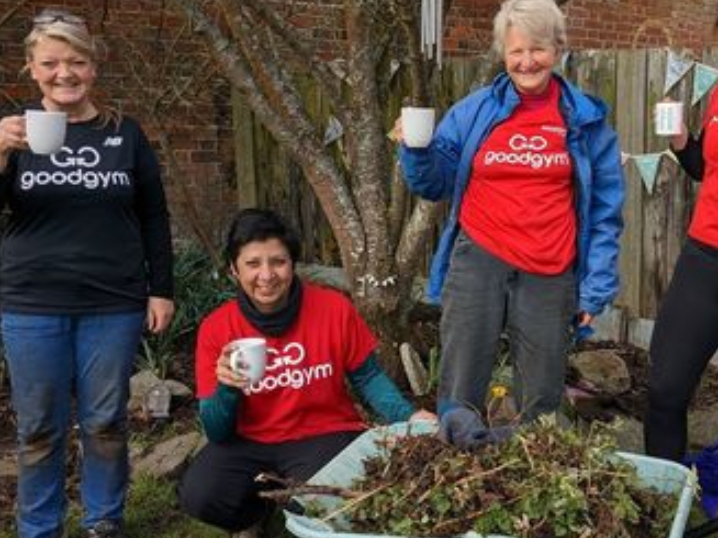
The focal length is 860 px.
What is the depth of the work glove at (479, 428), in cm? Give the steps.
Edges: (438, 411), (512, 435)
Real size ~ 20.2 cm
Apparent size = sqrt((512 - 438)**2 + (435 - 411)**2) = 78 px
Depth = focal length * real size / apparent size = 860 * 20.2 / 78 = 222.7 cm
